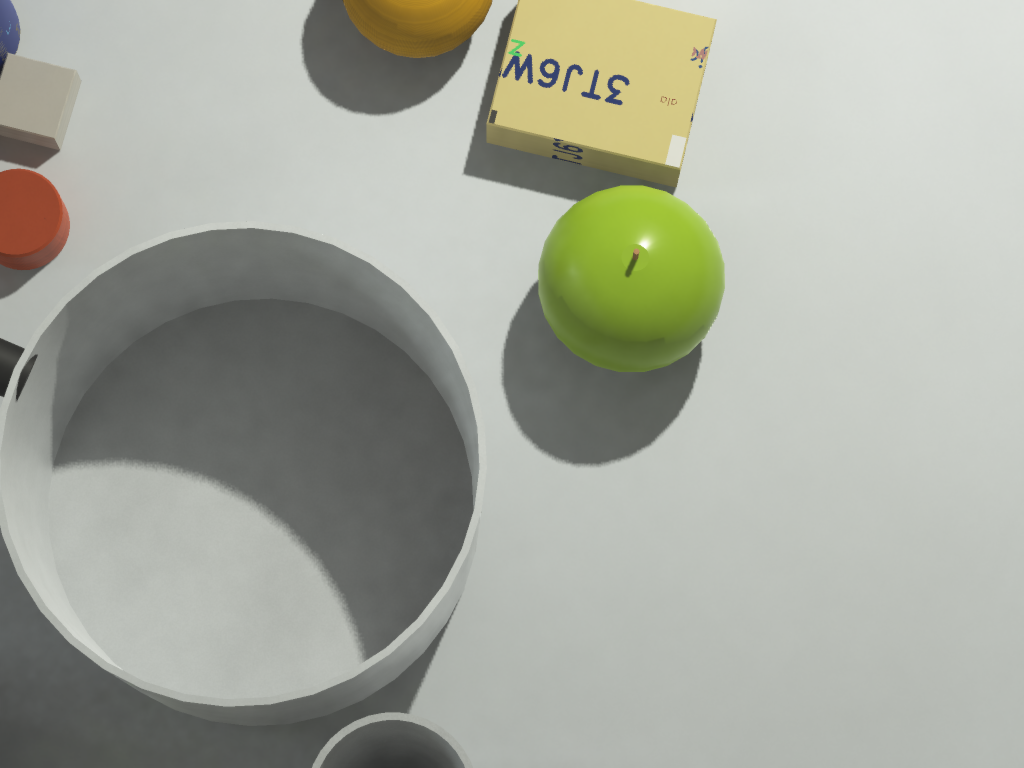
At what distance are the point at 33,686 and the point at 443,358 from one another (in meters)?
0.23

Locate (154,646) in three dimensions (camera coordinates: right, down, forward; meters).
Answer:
(-0.156, 0.115, 1.283)

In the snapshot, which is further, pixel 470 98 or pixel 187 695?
pixel 470 98

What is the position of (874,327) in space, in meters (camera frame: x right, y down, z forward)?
(0.163, -0.025, 1.319)

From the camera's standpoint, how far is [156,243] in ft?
3.96

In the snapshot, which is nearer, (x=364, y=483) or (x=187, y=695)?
(x=187, y=695)

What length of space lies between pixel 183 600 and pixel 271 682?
5.3 cm

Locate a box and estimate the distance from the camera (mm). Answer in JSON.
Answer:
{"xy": [602, 84], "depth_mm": 1310}

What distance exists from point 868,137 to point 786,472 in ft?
0.53

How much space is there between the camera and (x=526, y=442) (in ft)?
4.29

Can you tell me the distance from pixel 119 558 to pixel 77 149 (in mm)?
190

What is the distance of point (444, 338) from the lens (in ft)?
3.93

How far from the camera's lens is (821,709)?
128.3 centimetres

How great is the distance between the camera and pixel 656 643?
1289 millimetres

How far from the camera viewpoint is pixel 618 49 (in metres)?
1.31

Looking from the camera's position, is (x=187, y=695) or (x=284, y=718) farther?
(x=284, y=718)

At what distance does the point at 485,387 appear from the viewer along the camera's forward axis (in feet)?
4.30

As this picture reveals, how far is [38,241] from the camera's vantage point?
1.30m
